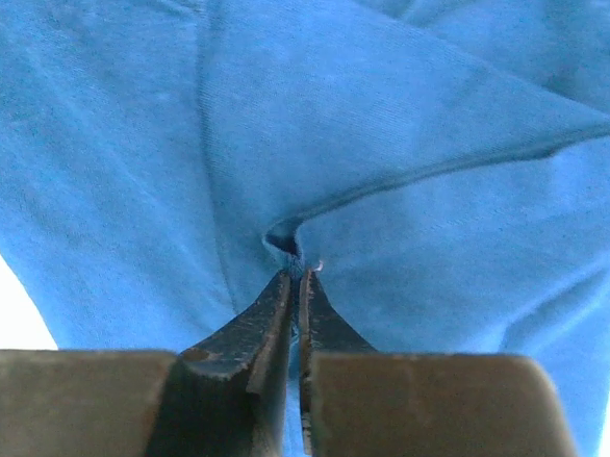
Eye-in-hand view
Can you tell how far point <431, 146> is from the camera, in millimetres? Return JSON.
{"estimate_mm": 128}
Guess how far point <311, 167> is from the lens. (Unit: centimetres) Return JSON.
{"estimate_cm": 13.1}
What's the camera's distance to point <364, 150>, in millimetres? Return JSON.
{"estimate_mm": 129}
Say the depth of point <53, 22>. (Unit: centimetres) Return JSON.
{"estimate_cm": 10.7}
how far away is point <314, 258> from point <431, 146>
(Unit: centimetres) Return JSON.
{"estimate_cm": 5.3}
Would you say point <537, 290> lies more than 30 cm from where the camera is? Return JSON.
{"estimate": false}
